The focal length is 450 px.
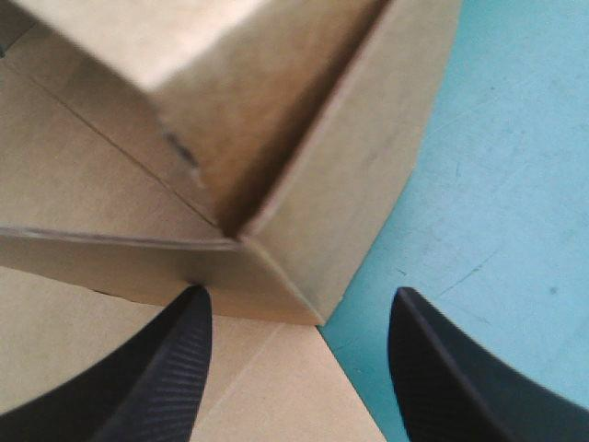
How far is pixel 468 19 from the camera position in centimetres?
28.0

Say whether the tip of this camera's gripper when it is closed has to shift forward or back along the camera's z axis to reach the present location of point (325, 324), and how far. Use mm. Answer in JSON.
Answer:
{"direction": "forward", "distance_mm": 119}

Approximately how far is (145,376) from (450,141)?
0.739 feet

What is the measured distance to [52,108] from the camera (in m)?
0.299

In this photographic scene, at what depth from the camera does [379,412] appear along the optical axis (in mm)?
227

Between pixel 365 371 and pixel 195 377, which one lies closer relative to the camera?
pixel 195 377

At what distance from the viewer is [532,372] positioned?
8.79 inches

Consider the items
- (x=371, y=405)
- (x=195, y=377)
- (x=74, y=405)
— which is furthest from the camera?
(x=371, y=405)

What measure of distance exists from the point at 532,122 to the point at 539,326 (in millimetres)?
111

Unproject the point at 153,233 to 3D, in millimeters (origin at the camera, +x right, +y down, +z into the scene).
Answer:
(-82, 20, 266)

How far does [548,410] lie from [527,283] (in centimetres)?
18.6

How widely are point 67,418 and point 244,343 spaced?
0.185 m

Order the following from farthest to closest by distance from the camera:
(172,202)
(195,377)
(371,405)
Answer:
1. (172,202)
2. (371,405)
3. (195,377)

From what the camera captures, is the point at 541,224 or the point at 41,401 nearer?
the point at 41,401

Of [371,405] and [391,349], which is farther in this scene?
[371,405]

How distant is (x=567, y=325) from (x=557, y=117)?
0.113 meters

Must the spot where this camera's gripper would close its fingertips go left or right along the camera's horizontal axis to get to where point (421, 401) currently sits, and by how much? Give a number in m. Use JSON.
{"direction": "right", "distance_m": 0.025}

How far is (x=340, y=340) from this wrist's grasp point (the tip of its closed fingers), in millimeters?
126

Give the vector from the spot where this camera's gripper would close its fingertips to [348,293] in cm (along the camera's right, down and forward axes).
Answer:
(2.8, 1.8, 12.3)

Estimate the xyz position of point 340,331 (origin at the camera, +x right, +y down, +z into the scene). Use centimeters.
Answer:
(2.5, 7.0, 24.0)

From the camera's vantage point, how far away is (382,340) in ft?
0.775

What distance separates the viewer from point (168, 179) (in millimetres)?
274

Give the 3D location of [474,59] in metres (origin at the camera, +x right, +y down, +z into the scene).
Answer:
(0.108, -0.084, 0.273)

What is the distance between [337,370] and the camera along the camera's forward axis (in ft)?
0.769

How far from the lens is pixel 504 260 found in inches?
9.42

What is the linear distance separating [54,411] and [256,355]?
183 mm

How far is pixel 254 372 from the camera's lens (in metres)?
0.239
